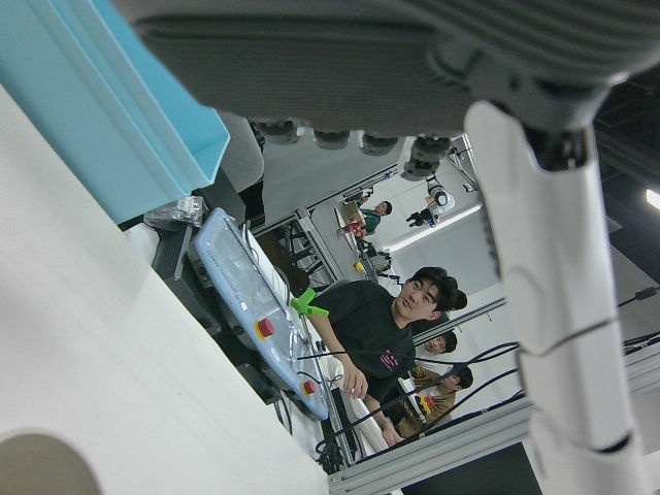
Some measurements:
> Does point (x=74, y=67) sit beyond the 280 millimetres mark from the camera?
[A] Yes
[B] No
A
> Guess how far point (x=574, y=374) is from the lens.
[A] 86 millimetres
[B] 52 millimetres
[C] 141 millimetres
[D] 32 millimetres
A
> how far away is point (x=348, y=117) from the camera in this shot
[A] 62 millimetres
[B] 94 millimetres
B
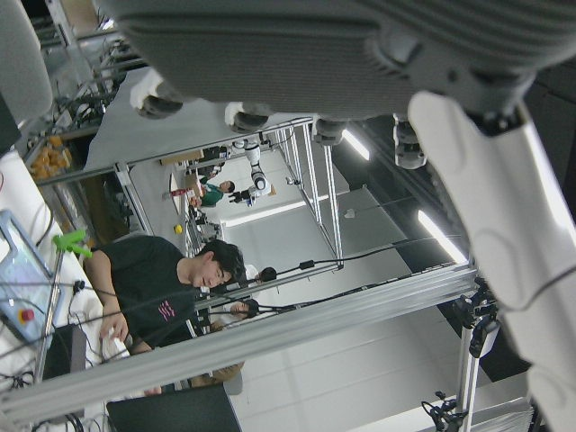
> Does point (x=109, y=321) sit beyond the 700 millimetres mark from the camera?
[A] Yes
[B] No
A
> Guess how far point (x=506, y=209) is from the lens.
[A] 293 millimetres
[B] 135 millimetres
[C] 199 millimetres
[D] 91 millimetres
D
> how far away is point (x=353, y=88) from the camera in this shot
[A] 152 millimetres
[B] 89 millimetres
B
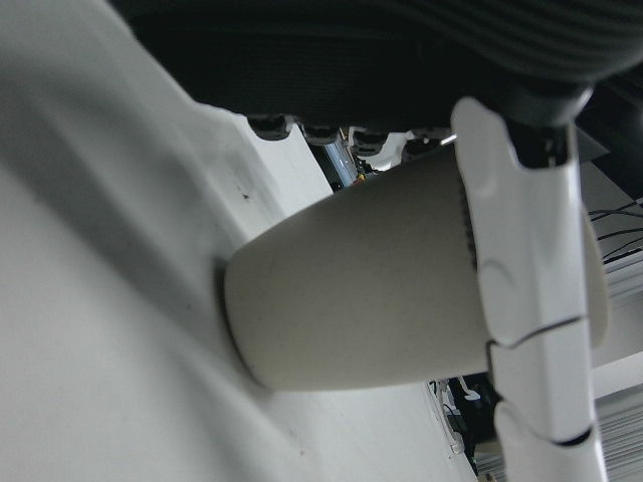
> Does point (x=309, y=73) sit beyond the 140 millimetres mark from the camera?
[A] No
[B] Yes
A
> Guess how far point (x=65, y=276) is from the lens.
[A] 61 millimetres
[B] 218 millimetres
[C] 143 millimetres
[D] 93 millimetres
D
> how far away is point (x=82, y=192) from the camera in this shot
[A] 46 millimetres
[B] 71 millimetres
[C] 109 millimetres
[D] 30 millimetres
C
